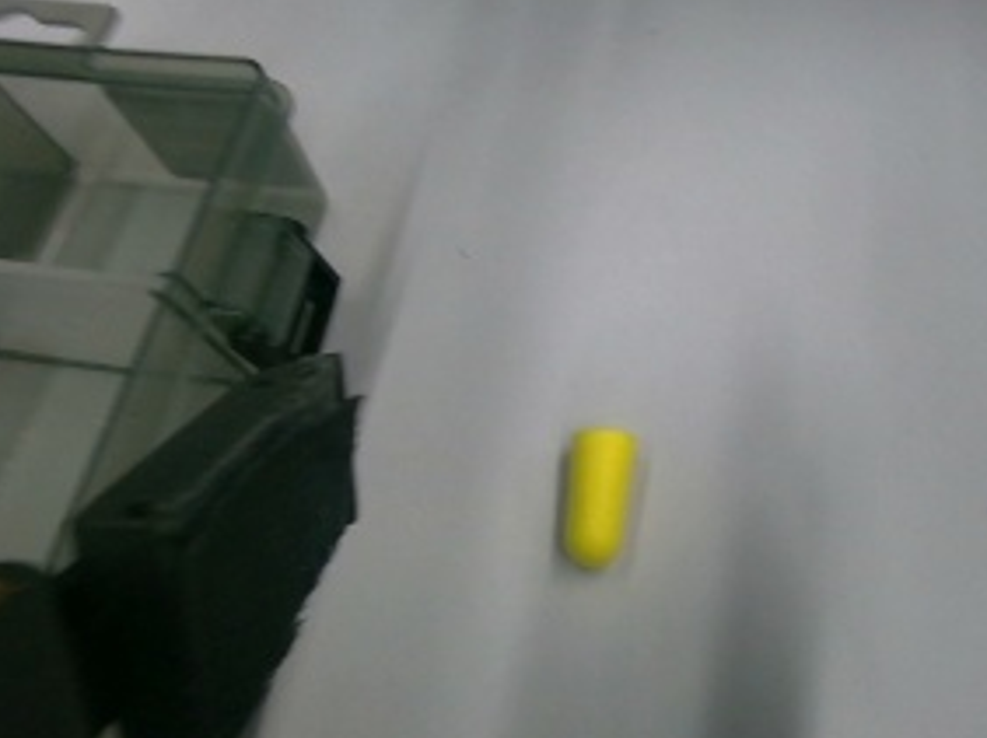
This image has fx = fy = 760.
What's the span of the small yellow plug along its longest direction? (Unit: mm) Format: JSON
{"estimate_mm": 25}

Edge to edge, how wide is the small yellow plug? (Unit: mm) Format: JSON
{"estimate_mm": 12}

